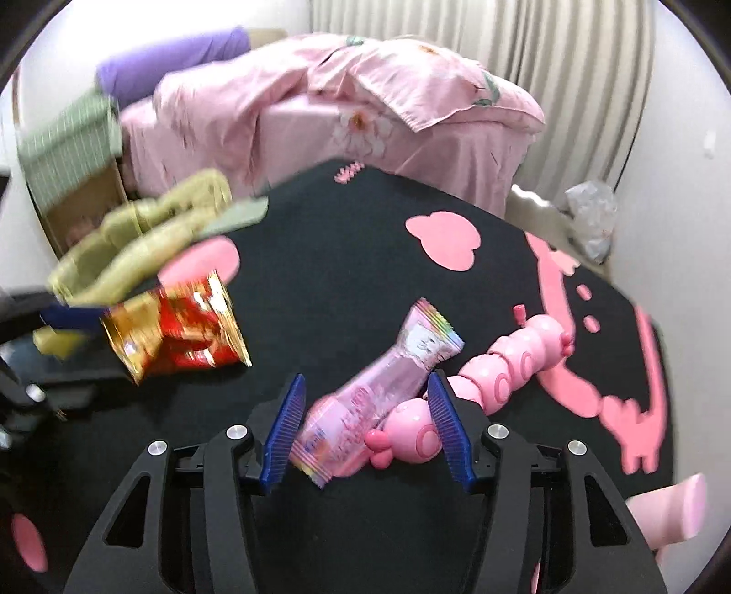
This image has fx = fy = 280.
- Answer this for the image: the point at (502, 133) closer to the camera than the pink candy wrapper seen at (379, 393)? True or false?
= false
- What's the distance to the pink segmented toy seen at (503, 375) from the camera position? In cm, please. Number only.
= 13.2
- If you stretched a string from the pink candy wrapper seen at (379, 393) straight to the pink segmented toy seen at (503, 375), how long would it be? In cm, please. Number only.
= 6.5
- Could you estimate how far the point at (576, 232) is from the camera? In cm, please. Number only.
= 123.6
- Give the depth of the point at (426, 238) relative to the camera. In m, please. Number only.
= 0.243
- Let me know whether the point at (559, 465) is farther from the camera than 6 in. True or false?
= false
